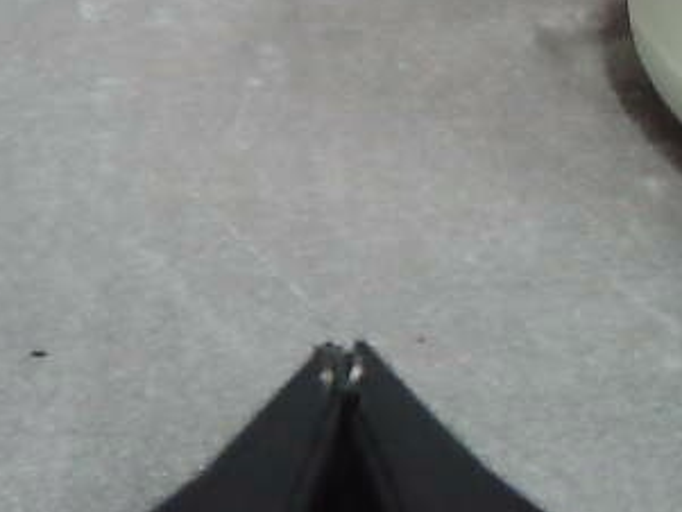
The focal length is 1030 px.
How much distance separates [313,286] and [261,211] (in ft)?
0.120

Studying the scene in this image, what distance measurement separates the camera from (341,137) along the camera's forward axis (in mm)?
351

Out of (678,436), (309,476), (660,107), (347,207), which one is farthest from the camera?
(660,107)

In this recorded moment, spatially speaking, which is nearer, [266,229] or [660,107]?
[266,229]

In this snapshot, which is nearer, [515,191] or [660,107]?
[515,191]

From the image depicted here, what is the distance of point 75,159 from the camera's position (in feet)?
1.099

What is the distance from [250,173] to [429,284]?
7.4 centimetres

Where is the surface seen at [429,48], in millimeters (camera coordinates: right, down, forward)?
(35, -81, 398)

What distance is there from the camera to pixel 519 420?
26.2 centimetres

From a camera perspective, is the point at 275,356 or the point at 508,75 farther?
the point at 508,75

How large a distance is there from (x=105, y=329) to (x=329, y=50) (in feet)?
0.531

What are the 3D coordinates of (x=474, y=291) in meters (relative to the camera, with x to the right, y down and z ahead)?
(0.038, 0.010, 0.296)

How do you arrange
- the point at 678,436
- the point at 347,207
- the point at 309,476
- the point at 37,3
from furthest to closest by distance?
the point at 37,3, the point at 347,207, the point at 678,436, the point at 309,476

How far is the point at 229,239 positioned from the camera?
0.309m

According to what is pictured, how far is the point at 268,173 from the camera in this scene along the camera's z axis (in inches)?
13.15

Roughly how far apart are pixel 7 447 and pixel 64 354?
0.030m

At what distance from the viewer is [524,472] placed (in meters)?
0.251

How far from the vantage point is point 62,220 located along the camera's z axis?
31.2 cm

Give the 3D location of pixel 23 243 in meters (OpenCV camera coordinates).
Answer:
(-0.093, -0.004, 0.303)

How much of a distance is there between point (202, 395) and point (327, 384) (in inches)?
6.00

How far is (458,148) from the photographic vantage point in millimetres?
348

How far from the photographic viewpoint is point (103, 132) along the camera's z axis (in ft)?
1.137

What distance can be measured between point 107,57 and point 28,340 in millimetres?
145
